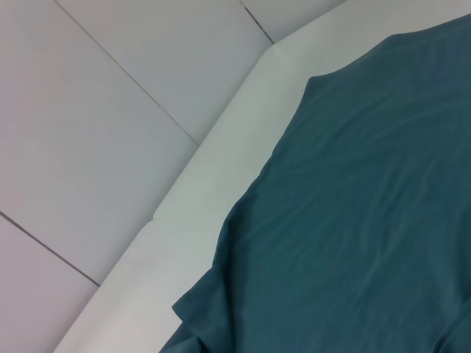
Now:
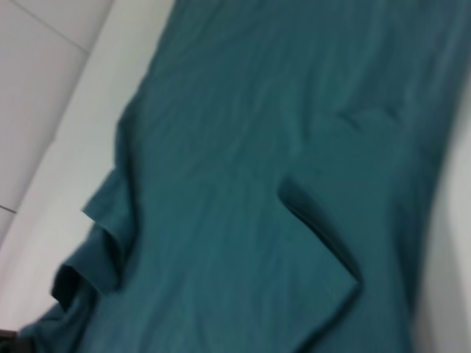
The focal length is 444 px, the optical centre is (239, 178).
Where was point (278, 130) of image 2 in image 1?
[424, 277]
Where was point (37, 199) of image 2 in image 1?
[122, 277]
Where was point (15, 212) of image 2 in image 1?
[99, 285]
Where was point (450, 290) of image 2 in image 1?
out of view
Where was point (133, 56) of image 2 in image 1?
[246, 156]
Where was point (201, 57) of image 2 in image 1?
[324, 172]
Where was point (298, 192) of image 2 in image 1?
out of view
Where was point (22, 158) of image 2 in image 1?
[117, 232]
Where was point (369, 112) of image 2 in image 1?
out of view
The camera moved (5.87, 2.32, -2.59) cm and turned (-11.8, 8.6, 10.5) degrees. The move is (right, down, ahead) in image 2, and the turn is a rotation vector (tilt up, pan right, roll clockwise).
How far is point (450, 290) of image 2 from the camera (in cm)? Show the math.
In image 1: out of view, so can't triangulate
Depth ≈ 24.5 cm
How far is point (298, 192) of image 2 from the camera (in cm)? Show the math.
In image 1: out of view, so can't triangulate
Depth ≈ 34.4 cm
